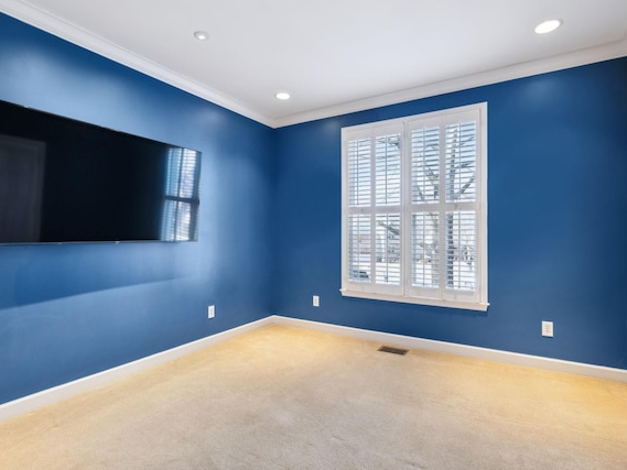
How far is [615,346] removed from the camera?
2640mm

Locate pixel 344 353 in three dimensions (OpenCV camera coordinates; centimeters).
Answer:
(30, 117, 327)

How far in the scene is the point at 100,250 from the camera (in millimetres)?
2584

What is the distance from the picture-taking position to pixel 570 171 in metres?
2.77

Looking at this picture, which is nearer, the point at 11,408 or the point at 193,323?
the point at 11,408

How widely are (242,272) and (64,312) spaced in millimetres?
1831

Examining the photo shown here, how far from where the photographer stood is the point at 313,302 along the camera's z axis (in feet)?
13.5

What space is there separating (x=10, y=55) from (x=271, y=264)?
10.1 feet

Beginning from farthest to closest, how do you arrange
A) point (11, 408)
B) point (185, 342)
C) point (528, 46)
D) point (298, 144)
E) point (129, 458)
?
point (298, 144)
point (185, 342)
point (528, 46)
point (11, 408)
point (129, 458)

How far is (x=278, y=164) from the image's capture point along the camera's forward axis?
442cm

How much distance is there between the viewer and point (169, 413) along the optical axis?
218cm

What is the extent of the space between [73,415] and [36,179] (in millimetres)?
1526

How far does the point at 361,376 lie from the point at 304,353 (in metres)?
0.72

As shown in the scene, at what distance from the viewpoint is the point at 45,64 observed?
228 cm

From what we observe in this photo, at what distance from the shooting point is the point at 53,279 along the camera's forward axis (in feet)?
7.58

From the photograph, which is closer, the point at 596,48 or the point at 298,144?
the point at 596,48

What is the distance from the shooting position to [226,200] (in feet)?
12.2

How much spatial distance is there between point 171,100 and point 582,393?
13.6 ft

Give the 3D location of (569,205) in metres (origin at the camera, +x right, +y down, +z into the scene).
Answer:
(2.13, -0.25, 2.78)

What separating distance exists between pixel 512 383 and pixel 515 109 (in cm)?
233

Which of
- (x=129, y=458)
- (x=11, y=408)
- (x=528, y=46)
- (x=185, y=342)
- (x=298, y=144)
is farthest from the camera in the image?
(x=298, y=144)

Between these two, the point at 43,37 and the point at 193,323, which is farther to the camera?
the point at 193,323

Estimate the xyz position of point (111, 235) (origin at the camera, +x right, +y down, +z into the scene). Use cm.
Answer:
(-153, 0, 253)
